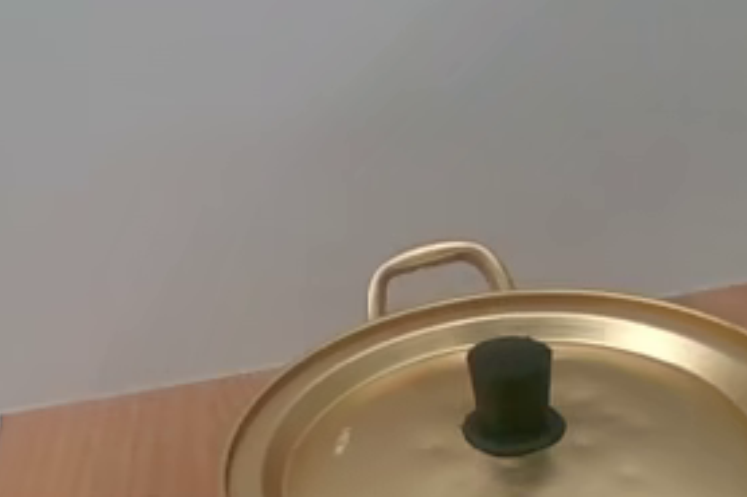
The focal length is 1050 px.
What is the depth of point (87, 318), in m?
0.498
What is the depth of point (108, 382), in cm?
51.4
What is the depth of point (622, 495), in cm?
26.4
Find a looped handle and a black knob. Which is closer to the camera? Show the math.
Looped handle: at (436, 253), depth ≈ 38.0 cm
Black knob: at (514, 420), depth ≈ 28.3 cm
Comparison: 28.3 < 38.0
Closer to the camera: black knob
